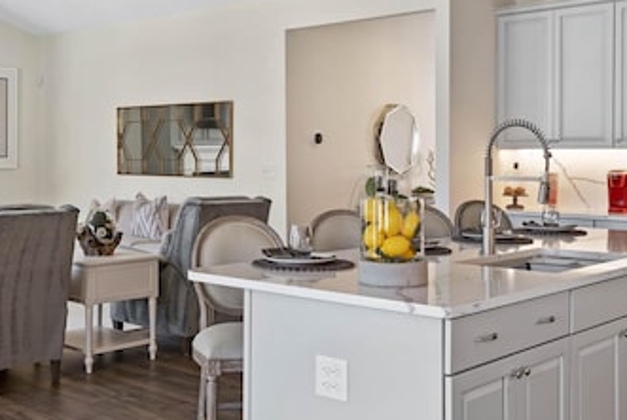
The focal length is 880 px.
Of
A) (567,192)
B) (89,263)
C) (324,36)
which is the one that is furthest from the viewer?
(324,36)

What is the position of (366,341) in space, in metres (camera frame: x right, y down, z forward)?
(0.15, 0.38, 2.59)

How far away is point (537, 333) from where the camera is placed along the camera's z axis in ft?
9.21

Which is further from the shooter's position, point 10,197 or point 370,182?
point 10,197

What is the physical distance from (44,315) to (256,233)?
1873mm

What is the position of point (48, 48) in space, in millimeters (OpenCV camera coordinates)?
(-3195, -1952, 10372)

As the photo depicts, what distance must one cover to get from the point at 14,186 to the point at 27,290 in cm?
590

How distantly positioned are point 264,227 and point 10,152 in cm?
739

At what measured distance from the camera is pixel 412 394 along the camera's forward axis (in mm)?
2485

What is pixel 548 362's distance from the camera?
9.40 ft

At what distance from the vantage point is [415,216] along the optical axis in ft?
9.09

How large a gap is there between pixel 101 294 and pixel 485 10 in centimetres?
372

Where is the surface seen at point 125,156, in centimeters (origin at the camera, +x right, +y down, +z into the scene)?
(-203, -59, 942)

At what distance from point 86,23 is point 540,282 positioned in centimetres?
790

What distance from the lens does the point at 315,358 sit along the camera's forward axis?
2.72 meters

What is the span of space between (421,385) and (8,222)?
2.88 metres

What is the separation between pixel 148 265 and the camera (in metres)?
5.54

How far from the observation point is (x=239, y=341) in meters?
3.33

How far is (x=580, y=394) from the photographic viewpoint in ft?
10.0

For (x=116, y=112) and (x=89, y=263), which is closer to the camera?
(x=89, y=263)

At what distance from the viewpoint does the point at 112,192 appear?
31.7ft

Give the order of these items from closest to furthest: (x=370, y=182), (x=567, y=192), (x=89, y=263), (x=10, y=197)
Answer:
1. (x=370, y=182)
2. (x=89, y=263)
3. (x=567, y=192)
4. (x=10, y=197)
